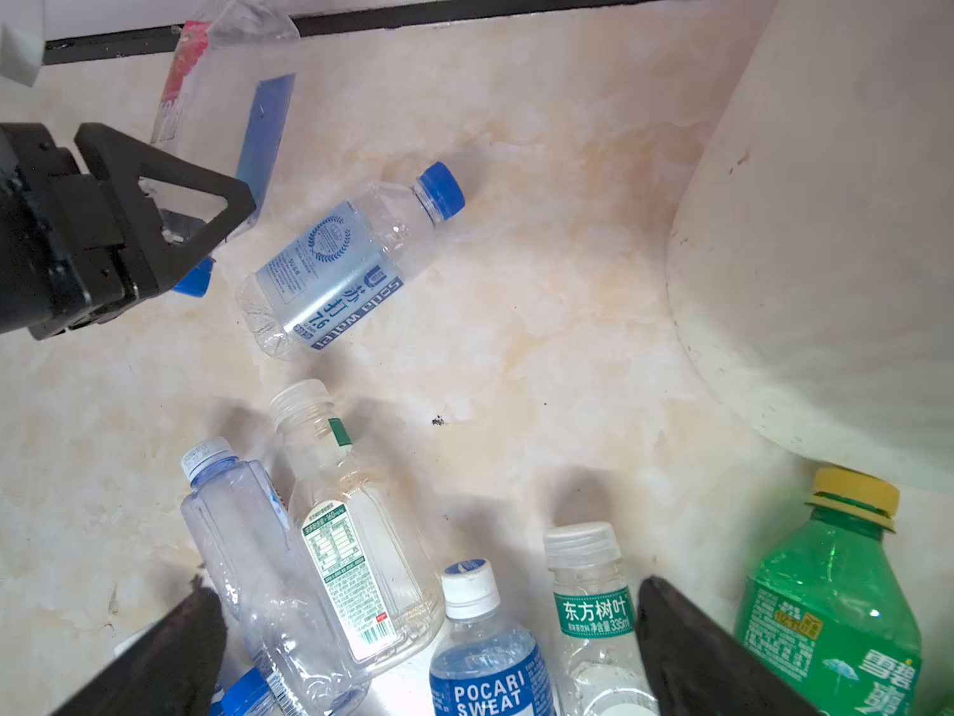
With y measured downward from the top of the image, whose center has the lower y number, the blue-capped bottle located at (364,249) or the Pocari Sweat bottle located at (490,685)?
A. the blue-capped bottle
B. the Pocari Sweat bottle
A.
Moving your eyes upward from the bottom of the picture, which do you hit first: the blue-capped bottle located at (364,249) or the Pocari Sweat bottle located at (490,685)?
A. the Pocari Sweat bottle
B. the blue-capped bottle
A.
